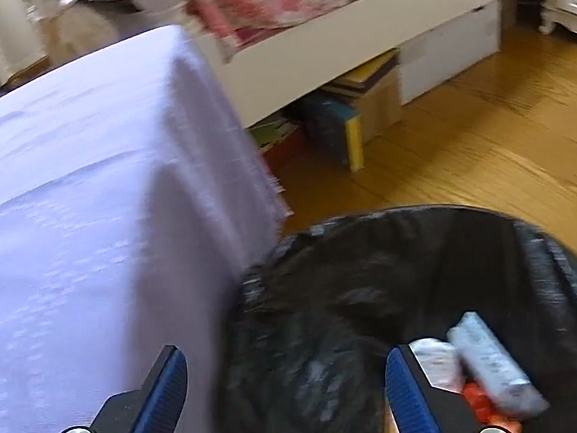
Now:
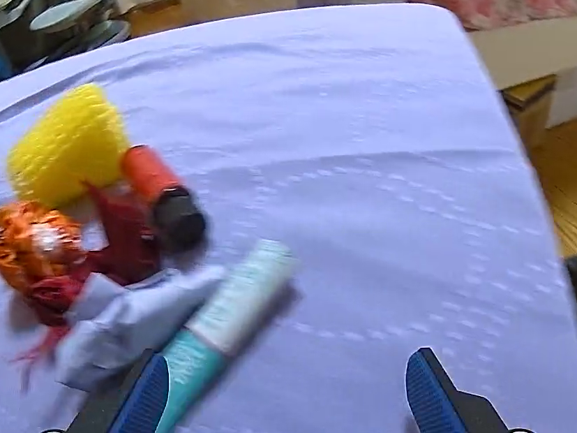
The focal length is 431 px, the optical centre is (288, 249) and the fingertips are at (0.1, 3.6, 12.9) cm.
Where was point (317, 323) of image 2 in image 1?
out of view
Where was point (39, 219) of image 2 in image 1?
out of view
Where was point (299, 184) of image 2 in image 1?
out of view
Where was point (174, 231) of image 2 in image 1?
out of view
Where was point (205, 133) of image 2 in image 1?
out of view
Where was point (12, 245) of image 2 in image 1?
out of view
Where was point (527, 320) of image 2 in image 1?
[81, 297]
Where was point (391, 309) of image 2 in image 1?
[1, 309]
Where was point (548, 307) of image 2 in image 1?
[98, 283]
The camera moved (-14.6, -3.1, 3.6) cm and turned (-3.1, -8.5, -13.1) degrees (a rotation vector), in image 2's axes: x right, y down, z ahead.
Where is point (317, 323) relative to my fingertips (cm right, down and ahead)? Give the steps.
Same point in image 1: out of view, so can't triangulate
Depth ≈ 15.2 cm
Right of the camera = (x - centre x) * depth / focal length = (317 - 288) * 15.2 / 431 = 1.0 cm
Down from the camera = (y - centre y) * depth / focal length = (323 - 249) * 15.2 / 431 = 2.6 cm
Offset = (right, down, depth) - fingertips = (1.0, 2.6, 15.2) - (0.1, 3.6, 12.9) = (0.9, -1.0, 2.3) cm
Would the fingertips close on that exact spot? no
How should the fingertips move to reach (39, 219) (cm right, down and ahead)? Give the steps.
Same point in image 1: out of view, so can't triangulate
Depth ≈ 17.8 cm
Right of the camera ≈ -11.7 cm
Down from the camera ≈ -1.4 cm
Offset = (right, down, depth) - fingertips = (-11.7, -1.4, 17.8) - (0.1, 3.6, 12.9) = (-11.8, -5.0, 4.9) cm
Would the fingertips close on that exact spot? no
